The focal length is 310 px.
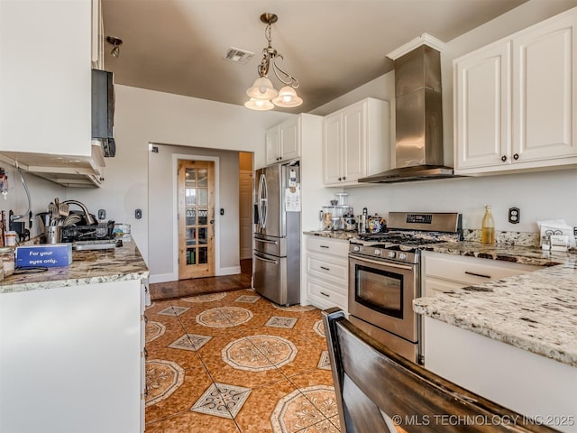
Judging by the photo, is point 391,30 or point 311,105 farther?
point 311,105

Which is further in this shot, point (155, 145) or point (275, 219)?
point (155, 145)

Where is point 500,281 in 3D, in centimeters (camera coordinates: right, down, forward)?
(78, 24, 113)

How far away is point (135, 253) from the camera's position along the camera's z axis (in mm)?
2045

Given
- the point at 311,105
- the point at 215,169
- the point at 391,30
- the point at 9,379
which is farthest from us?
the point at 215,169

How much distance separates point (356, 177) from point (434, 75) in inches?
46.1

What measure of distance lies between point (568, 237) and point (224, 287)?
386 cm

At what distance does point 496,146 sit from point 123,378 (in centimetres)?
257

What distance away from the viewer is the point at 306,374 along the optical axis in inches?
85.0

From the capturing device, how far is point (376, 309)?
2.62 metres

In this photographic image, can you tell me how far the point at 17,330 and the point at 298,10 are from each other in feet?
8.29

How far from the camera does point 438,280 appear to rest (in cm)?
222

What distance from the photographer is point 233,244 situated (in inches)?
217

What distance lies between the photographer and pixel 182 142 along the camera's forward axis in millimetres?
3908

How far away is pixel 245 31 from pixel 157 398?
9.13 feet

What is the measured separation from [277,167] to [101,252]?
2106mm

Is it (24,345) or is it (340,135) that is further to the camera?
(340,135)

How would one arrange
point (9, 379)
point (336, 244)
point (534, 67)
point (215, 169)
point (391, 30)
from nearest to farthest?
1. point (9, 379)
2. point (534, 67)
3. point (391, 30)
4. point (336, 244)
5. point (215, 169)

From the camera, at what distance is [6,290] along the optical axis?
1.18 meters

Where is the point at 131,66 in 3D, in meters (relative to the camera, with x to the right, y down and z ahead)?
(-1.60, -1.53, 3.15)

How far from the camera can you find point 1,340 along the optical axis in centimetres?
117

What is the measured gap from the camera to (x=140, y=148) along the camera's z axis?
3705mm

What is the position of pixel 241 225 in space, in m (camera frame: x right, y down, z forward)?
(-1.06, 0.19, 6.93)
